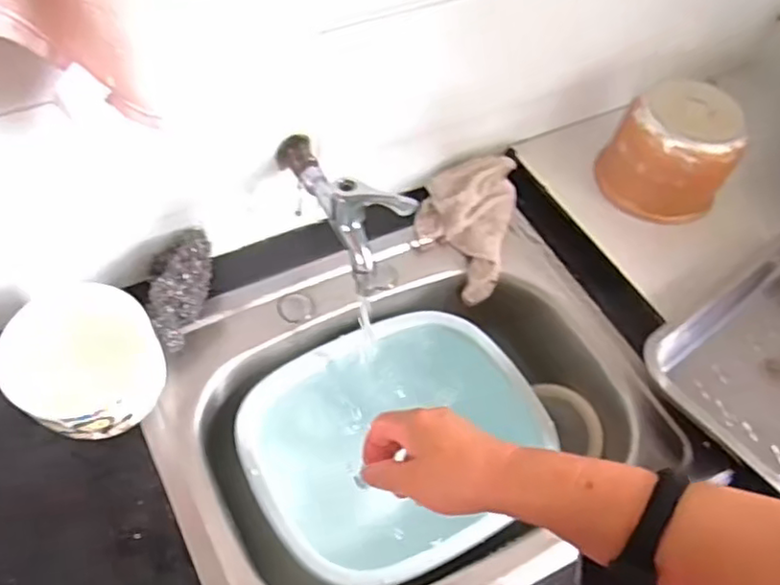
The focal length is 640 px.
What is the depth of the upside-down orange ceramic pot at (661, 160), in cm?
71.9
